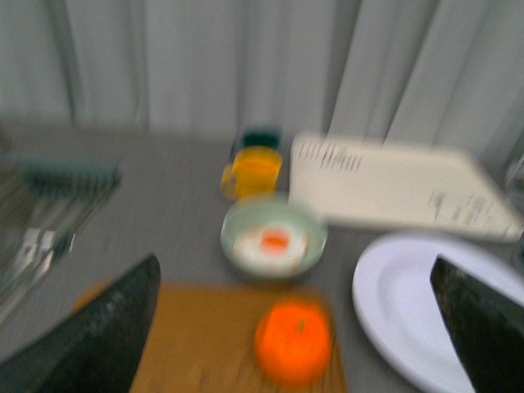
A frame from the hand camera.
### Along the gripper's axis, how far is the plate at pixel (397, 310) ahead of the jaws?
About 0.196 m.

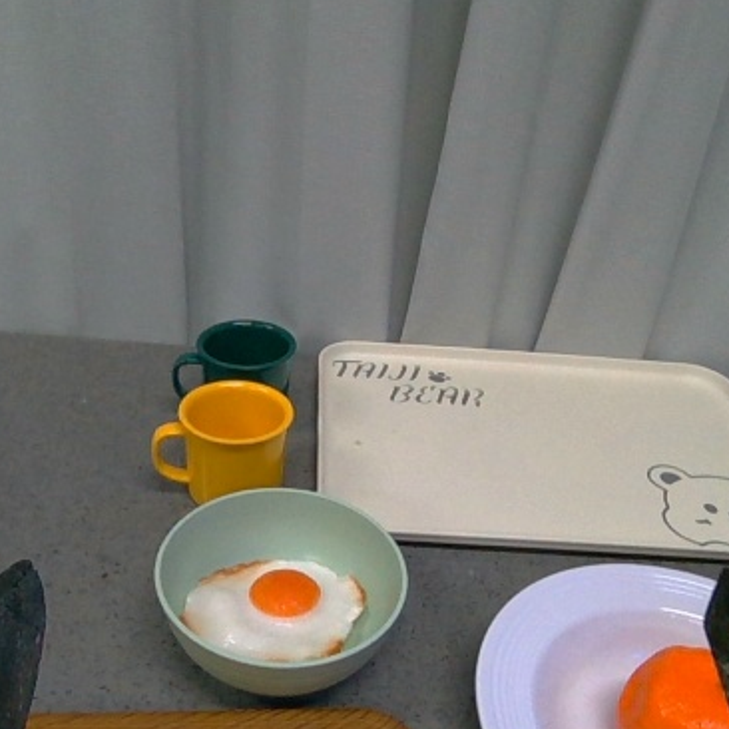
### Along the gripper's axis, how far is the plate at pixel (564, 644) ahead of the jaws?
About 0.244 m.

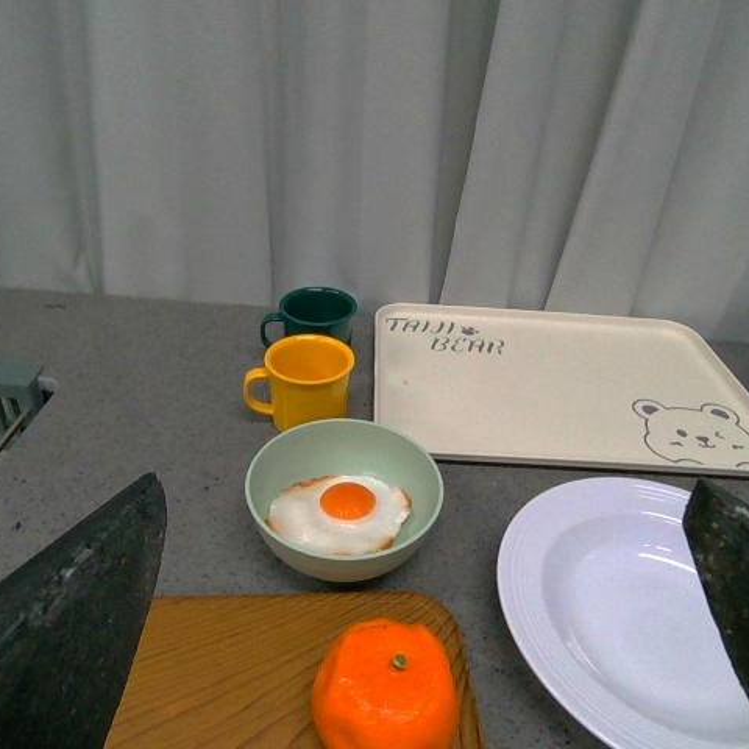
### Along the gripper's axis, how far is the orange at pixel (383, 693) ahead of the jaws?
About 0.098 m.

